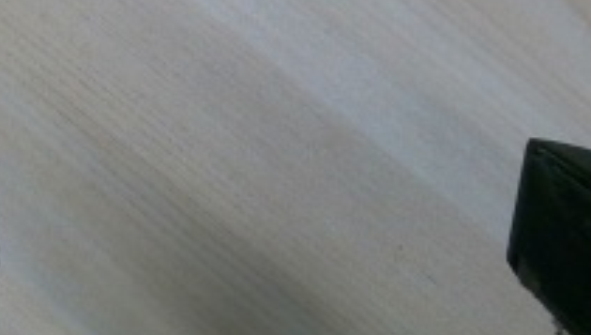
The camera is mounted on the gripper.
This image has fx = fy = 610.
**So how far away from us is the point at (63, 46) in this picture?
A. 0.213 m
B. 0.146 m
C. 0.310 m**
B

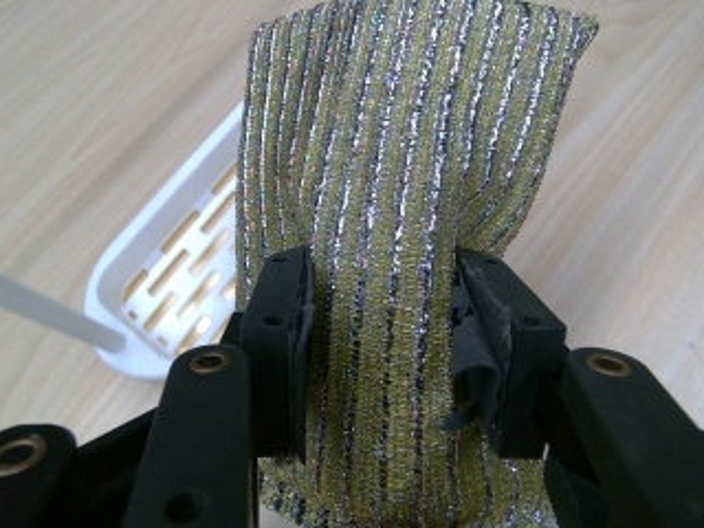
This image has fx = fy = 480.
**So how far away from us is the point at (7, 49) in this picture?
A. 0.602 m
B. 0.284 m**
B

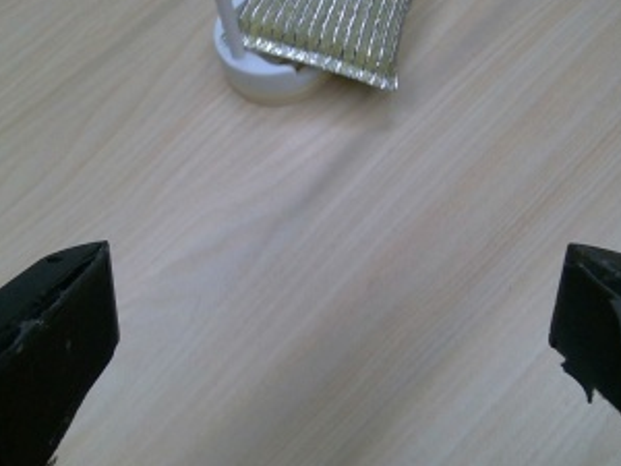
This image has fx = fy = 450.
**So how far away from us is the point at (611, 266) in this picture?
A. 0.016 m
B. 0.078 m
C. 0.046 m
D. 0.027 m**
B

